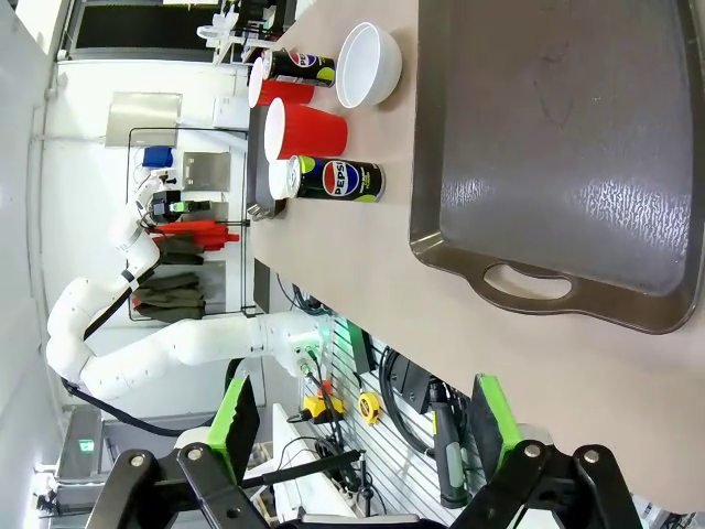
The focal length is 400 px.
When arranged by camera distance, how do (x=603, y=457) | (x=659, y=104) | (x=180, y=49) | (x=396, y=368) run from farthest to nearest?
1. (x=180, y=49)
2. (x=396, y=368)
3. (x=659, y=104)
4. (x=603, y=457)

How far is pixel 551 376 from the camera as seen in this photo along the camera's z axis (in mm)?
287

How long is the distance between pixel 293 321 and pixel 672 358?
91.6 centimetres

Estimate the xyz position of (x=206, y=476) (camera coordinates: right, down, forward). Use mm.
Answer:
(-37, 49, 84)

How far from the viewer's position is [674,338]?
0.194m

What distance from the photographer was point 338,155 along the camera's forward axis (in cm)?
60.0

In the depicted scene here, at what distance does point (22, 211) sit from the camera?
2629 millimetres

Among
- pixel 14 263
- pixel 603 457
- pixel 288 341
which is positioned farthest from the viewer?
pixel 14 263

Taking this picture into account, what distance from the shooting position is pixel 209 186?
391.2cm

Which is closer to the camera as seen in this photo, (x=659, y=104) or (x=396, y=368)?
(x=659, y=104)

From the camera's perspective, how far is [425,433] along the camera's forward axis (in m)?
0.679

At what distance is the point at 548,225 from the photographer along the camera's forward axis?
0.930 feet

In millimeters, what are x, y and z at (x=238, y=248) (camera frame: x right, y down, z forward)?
(-1368, -283, 4439)

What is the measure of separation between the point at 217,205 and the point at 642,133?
13.831 feet

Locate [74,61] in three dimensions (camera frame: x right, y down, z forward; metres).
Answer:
(-2.770, -2.070, 2.798)

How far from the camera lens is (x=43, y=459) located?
2.660 m

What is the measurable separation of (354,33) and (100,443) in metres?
4.590

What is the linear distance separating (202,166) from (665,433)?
421.5 centimetres

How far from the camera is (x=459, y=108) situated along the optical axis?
0.360 metres

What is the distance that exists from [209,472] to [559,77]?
1.062ft

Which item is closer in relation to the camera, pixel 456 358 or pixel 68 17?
pixel 456 358

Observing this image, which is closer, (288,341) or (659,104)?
(659,104)

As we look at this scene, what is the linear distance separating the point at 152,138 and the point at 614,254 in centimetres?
414.6
